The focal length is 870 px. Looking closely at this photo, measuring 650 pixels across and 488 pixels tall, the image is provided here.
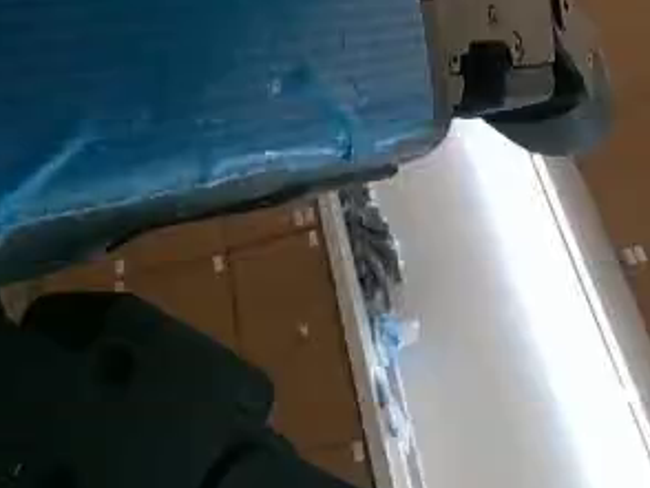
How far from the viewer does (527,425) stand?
2.224 metres

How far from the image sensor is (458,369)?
2.388m

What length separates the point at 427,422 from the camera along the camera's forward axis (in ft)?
7.595

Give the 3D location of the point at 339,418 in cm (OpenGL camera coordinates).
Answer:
(3.5, -42.1, -207.9)

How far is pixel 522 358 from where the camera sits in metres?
2.348

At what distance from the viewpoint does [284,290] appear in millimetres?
2351

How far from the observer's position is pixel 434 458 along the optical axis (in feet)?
7.364

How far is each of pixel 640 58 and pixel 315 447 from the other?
4.752 feet

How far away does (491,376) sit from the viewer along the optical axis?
7.686 ft

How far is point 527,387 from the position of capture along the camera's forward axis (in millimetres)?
2292

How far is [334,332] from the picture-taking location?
7.298 ft

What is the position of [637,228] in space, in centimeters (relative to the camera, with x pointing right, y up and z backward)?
(79.3, 4.2, -213.5)

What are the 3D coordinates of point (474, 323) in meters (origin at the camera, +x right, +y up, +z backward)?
(0.430, -0.229, -2.465)

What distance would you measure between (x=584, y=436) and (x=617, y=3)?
4.398 ft
